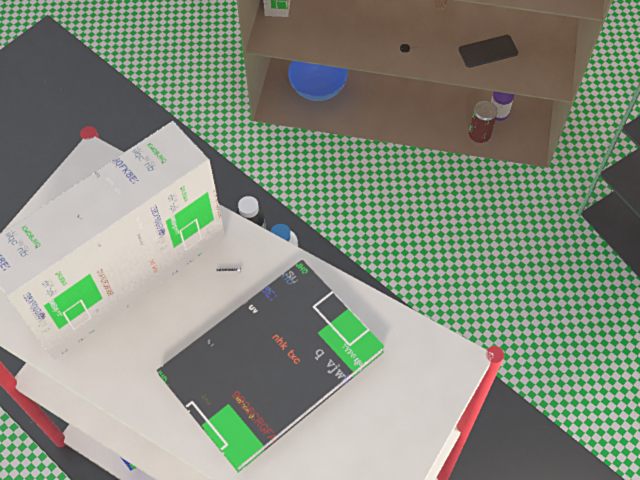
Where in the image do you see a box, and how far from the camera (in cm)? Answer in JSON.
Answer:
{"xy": [110, 239], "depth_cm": 82.7}

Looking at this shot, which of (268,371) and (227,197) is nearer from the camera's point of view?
(268,371)

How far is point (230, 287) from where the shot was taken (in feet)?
3.115

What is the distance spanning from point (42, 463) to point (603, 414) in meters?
1.393

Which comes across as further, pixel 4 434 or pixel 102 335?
pixel 4 434

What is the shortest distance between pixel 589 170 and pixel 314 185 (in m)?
0.786

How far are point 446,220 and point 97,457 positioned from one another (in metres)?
1.485

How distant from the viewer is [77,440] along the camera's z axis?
136.0 cm

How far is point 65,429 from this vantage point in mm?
1368

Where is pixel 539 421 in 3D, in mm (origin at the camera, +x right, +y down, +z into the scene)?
(321, 266, 1382)

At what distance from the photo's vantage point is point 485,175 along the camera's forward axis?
2690mm

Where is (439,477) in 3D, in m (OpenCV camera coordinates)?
(0.167, 0.331, 1.317)

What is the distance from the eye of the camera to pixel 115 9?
2990 millimetres

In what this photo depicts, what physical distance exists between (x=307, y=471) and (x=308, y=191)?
1.842 meters

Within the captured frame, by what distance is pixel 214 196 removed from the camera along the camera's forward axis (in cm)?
89.8

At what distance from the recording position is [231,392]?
881 mm

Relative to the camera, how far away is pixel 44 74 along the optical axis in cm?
168.7
